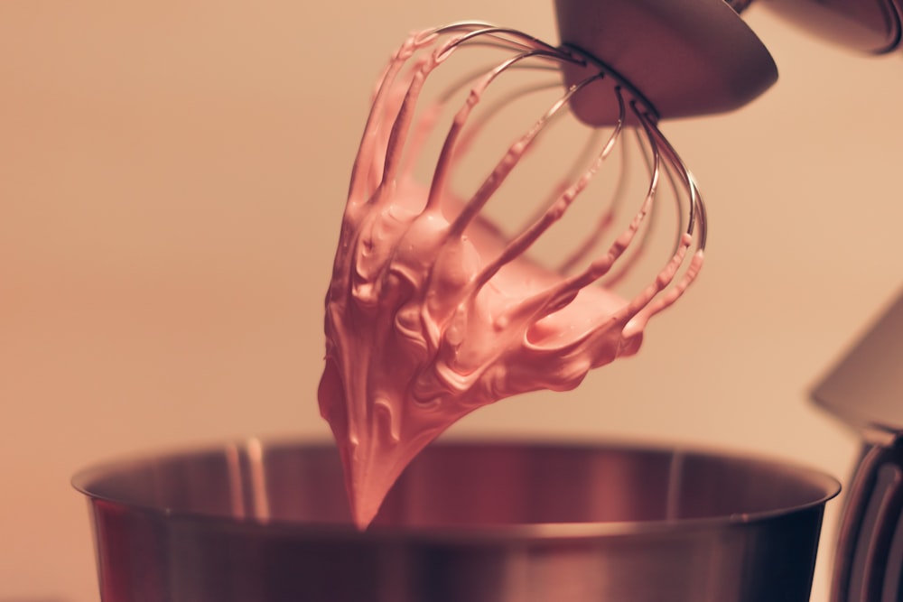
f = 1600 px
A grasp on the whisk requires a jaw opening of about 3.8 in.
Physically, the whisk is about 6.7 in in length.
